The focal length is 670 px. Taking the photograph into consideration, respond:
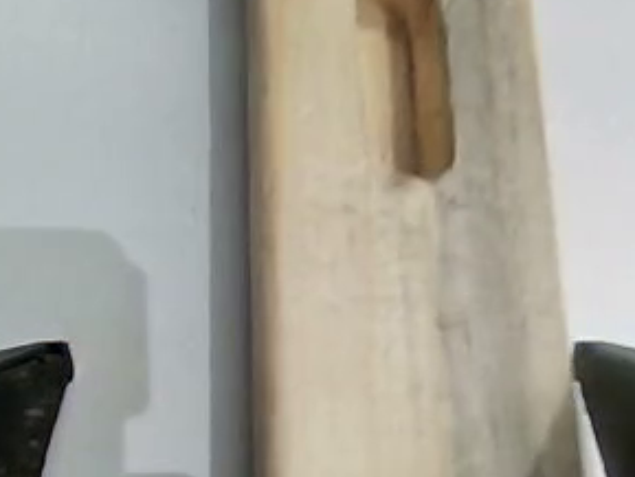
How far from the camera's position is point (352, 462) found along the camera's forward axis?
0.082 metres

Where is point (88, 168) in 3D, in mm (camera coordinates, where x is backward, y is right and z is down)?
(-121, -40, -12)

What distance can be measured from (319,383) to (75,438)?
46 millimetres

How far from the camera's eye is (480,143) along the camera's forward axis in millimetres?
105

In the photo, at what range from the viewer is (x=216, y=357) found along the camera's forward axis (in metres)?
0.111

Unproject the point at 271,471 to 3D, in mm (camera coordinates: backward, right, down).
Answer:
(-82, -6, 30)

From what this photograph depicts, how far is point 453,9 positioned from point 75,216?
7.1 centimetres

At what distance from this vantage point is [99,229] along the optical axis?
4.62 inches

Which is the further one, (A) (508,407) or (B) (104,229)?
(B) (104,229)

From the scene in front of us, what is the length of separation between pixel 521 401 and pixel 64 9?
0.105 metres

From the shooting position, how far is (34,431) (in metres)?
0.088

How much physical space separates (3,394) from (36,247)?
3.9cm

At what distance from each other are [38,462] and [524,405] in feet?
0.215

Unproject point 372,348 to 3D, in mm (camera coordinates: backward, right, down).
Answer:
(-87, 7, 15)

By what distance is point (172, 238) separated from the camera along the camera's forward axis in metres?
0.117

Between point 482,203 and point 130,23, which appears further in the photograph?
point 130,23

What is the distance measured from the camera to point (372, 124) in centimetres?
9.8

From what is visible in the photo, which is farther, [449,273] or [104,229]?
[104,229]

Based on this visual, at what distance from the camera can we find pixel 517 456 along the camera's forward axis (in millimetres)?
84

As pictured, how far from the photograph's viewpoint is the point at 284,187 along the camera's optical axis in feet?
0.307
